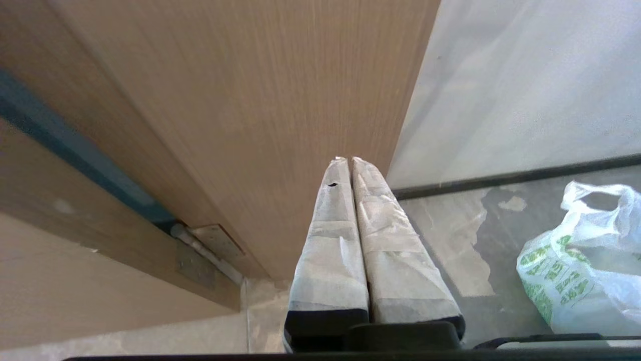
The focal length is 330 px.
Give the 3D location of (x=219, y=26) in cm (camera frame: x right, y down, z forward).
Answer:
(-5.2, -8.0, 16.5)

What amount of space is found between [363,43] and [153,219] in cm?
30.5

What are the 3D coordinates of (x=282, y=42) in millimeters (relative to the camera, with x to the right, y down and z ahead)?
(-22, -77, 178)

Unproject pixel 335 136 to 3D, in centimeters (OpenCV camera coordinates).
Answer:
(1.1, -3.8, 26.1)

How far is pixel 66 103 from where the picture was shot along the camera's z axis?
8.35 inches

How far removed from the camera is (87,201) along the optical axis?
0.858 feet

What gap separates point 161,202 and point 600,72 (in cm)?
64.1

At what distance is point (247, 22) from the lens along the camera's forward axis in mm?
164

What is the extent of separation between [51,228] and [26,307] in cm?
26.2

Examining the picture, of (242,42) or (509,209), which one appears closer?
(242,42)

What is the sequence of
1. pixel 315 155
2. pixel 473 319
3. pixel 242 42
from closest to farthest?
1. pixel 242 42
2. pixel 315 155
3. pixel 473 319

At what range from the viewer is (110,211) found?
0.289m

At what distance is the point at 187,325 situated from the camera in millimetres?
660

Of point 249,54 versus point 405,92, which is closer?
point 249,54

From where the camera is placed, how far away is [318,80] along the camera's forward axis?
0.206 m

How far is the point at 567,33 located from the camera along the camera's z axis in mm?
411

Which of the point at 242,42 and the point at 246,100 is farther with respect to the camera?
the point at 246,100

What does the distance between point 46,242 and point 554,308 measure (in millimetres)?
765

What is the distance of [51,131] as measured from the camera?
22.5 cm

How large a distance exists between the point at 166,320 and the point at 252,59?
1.947 feet

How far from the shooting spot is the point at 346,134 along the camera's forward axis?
26.2cm

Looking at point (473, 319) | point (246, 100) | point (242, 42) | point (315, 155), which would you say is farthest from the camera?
point (473, 319)

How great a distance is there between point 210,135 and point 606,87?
2.069 ft
